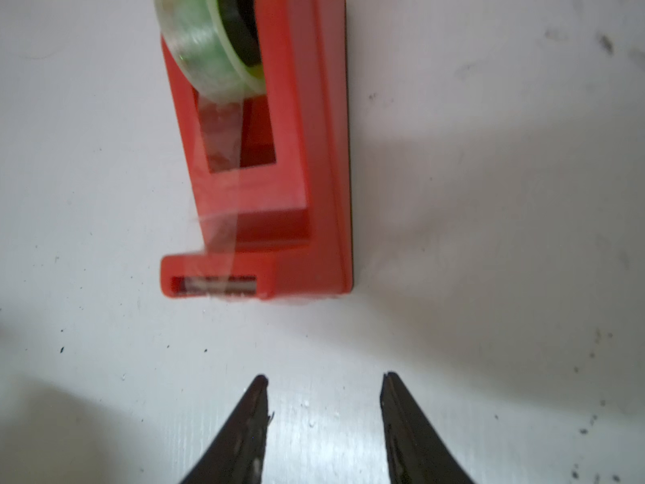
Counting only the direction the gripper points, the red tape dispenser at pixel 254,59 is ahead of the jaw tips by 5cm.
The in-plane displacement between the gripper axis and the red tape dispenser at pixel 254,59 amounts to 2cm left and 10cm up.
